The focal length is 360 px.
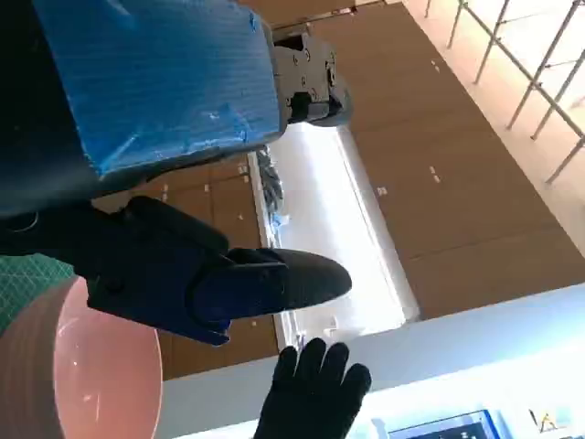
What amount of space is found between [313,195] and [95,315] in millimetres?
2136

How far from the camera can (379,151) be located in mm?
2196

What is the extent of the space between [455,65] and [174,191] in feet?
8.61

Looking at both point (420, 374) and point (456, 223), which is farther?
point (456, 223)

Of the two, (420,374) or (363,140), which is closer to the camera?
(420,374)

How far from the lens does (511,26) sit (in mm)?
2855

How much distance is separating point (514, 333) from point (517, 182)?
1.29m

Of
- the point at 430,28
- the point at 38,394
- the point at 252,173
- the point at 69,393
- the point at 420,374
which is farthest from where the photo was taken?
the point at 430,28

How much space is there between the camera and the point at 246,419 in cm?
86.7

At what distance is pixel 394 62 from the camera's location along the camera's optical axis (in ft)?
8.55

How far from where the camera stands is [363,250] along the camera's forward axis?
216.1 cm

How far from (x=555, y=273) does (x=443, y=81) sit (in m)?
1.43

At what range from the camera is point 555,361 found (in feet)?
3.07

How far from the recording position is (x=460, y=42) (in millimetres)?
3209

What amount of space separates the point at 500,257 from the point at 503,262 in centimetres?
3.0

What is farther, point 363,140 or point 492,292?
point 363,140

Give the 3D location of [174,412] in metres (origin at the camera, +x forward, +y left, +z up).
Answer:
(0.896, 0.295, -0.482)

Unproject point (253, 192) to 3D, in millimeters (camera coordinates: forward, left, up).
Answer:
(2118, 221, 172)

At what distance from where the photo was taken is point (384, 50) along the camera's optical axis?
8.850 feet

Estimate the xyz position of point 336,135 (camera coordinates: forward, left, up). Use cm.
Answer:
(262.3, -33.3, 62.8)

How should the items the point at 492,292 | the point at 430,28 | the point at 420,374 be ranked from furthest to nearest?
the point at 430,28, the point at 492,292, the point at 420,374

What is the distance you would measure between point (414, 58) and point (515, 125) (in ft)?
3.04

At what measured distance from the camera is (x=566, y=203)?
90.91 inches
